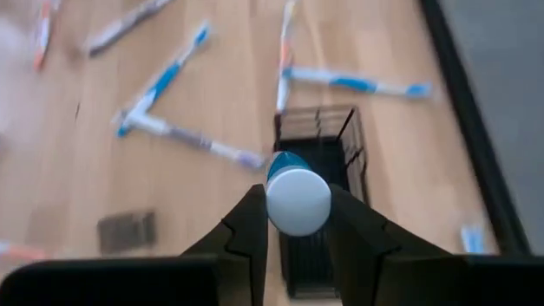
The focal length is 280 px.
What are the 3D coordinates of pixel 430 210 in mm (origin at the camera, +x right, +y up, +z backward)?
(177, -64, -313)

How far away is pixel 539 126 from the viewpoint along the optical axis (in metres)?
1.17

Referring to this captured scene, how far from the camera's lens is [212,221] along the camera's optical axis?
0.32 metres

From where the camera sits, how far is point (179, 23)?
401mm

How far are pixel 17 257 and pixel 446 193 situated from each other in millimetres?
489

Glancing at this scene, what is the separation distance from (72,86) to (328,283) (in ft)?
1.34

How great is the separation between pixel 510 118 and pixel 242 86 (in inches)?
52.30

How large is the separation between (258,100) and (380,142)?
0.16m

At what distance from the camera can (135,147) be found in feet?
1.15

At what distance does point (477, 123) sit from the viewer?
32.3cm

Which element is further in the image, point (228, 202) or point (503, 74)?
point (503, 74)

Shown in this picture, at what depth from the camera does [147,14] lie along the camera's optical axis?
40.6 centimetres

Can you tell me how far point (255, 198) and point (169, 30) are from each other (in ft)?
1.27

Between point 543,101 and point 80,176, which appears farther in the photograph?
point 543,101

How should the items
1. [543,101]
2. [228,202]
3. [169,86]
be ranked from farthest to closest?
[543,101], [169,86], [228,202]

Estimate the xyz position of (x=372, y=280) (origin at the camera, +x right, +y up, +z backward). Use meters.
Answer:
(0.023, -0.029, -0.065)

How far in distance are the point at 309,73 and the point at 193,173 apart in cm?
18.8

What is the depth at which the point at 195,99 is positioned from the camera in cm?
36.5

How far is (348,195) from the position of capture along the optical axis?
95 mm

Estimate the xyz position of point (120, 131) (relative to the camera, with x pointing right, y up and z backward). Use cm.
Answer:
(-19.2, 2.8, -35.5)

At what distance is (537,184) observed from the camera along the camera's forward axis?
1.10 m

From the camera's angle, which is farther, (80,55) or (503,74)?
(503,74)

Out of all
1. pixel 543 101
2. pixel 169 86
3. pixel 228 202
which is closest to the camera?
pixel 228 202
